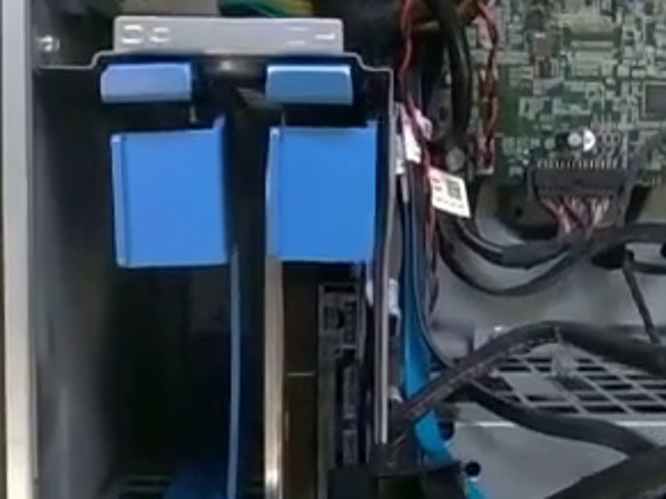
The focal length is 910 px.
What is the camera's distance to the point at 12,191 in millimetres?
162

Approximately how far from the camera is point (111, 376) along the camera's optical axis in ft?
0.811

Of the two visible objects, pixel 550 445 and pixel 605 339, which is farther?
pixel 605 339

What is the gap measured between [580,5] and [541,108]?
37mm

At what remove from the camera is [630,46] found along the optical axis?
310 millimetres

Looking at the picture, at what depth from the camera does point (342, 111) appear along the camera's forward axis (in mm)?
178

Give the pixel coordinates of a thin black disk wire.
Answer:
[406, 417]

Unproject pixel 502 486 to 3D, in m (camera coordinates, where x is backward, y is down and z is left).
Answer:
(-0.238, 0.062, -0.044)

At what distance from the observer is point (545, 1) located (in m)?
0.307

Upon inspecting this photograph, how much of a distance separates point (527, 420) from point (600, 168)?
0.380 feet

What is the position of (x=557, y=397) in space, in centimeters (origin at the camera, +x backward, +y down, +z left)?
(-26.3, 4.2, -6.5)

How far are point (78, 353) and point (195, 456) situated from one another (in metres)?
0.074

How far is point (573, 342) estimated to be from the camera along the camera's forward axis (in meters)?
0.312

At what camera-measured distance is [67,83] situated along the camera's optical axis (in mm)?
174

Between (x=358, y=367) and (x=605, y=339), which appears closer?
(x=358, y=367)

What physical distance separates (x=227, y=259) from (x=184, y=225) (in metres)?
0.011

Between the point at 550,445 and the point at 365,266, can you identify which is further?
the point at 550,445

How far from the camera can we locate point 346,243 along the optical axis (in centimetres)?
17.5
